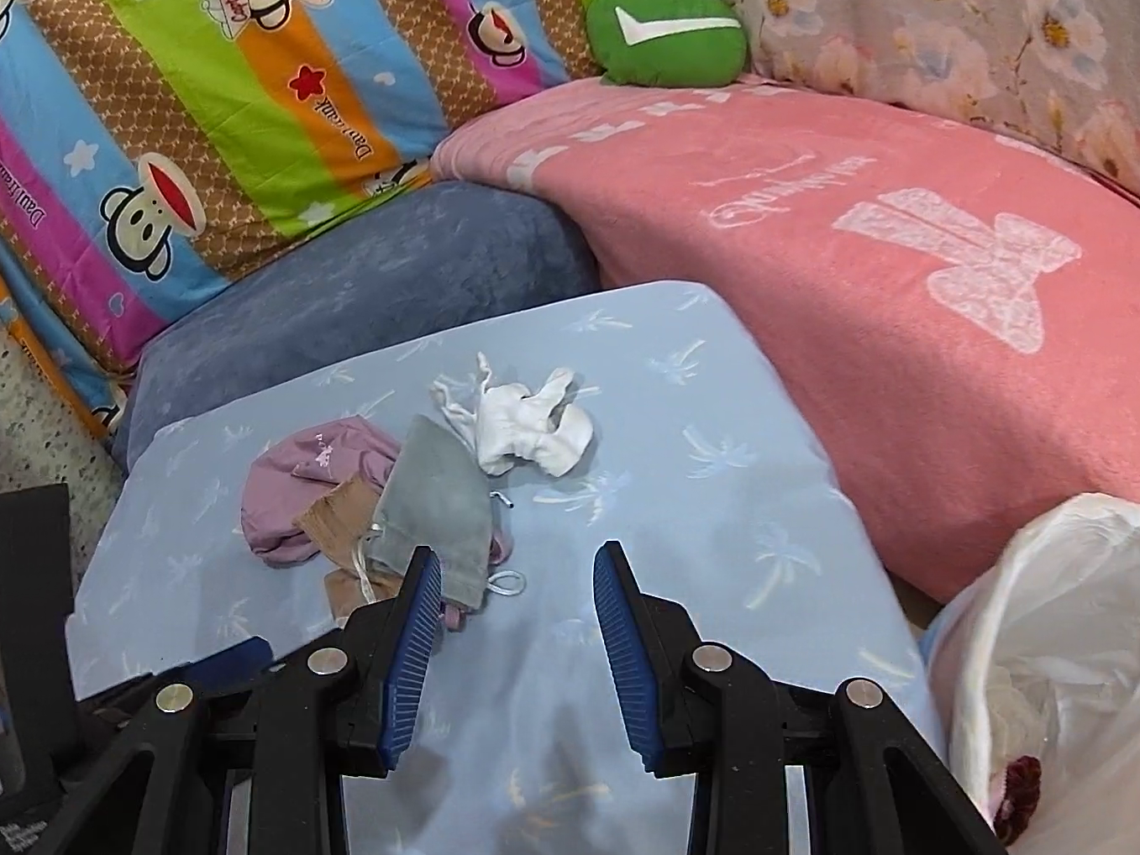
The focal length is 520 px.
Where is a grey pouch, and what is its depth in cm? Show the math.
Location: (435, 500)
Endpoints: (385, 487), (492, 532)
Size in the image = √((492 - 385)² + (532 - 487)²) = 116 px
Actual size ≈ 6.5 cm
Distance = focal length × actual size / size in the image = 520 × 6.5 / 116 = 29.1 cm
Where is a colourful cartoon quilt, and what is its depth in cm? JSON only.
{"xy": [174, 75], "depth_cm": 54.4}
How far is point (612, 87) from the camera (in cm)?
93.9
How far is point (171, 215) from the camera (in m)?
0.69
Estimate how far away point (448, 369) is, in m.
0.43
